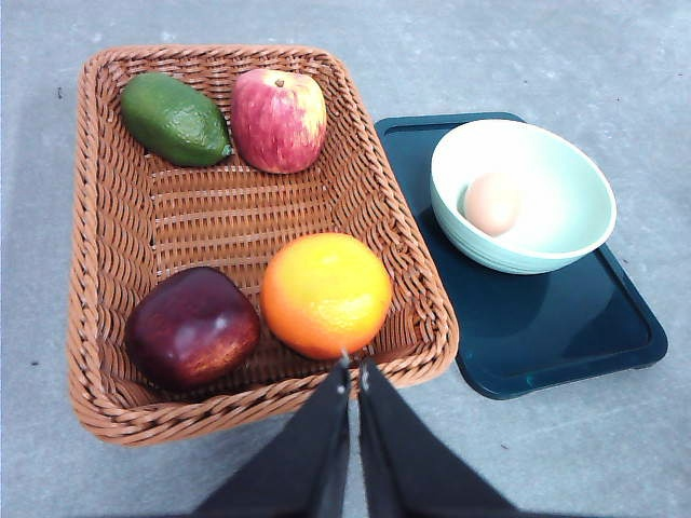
Pushing a blind up over this picture from the bottom, which disappears first: the dark apple at (192, 329) or the egg at (492, 200)?
the dark apple
Which direction, left or right, in the image should the egg at (492, 200) be carried to place it onto the red apple at (279, 108)?
left
Scanning the image from left to right, is the egg at (492, 200) passed before the orange at (327, 285)?
no
Sweeping your eyes right to left across the picture, which one do you see second, the dark apple at (192, 329) or the orange at (327, 285)?
the dark apple
